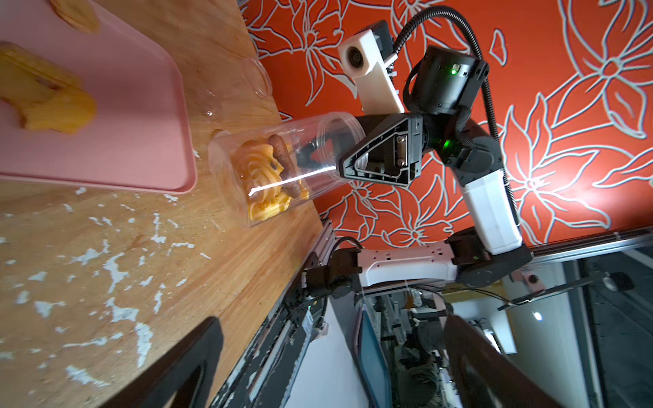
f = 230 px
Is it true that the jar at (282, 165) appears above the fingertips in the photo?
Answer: Yes.
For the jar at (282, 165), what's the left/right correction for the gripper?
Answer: 1.4 inches left.
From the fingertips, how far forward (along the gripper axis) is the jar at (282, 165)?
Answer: About 4.1 inches.
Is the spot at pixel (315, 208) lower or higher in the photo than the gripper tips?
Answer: Higher.
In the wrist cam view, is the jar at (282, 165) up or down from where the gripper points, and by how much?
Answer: 1.2 inches up.
